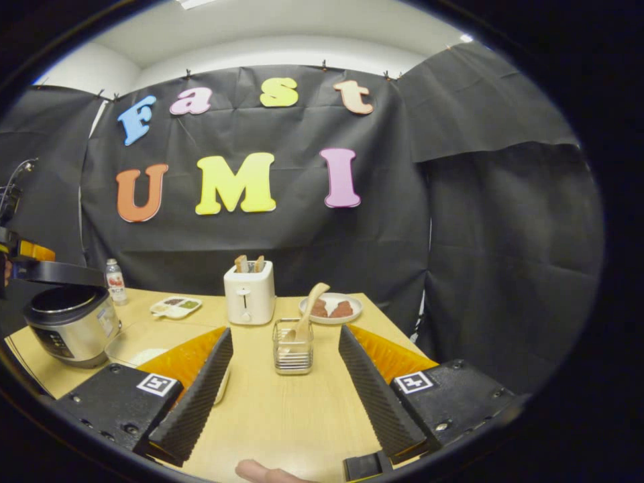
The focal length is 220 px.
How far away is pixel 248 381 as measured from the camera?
29.4 cm

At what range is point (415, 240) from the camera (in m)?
0.97

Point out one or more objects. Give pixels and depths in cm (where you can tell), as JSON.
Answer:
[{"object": "wooden spoon", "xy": [308, 311], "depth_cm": 40.0}, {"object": "wire chopstick holder", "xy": [292, 345]}]

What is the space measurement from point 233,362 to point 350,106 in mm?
1214

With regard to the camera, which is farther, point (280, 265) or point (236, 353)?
point (280, 265)

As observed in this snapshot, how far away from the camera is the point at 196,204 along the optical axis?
0.78 meters

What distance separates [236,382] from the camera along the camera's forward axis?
0.937ft

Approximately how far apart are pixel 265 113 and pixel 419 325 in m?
1.46

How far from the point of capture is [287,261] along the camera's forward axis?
884 mm

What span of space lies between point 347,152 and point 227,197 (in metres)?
0.57

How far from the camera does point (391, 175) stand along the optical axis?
934mm

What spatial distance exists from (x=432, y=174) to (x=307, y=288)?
839 mm

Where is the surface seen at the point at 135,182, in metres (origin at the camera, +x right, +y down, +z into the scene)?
(-0.831, -0.327, 0.670)

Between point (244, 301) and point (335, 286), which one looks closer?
point (244, 301)

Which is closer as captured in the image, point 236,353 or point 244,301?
point 236,353

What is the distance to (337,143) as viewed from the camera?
0.88m

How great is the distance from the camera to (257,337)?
46.7 cm

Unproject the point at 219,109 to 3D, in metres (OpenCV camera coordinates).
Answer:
(-0.445, -0.726, 0.749)
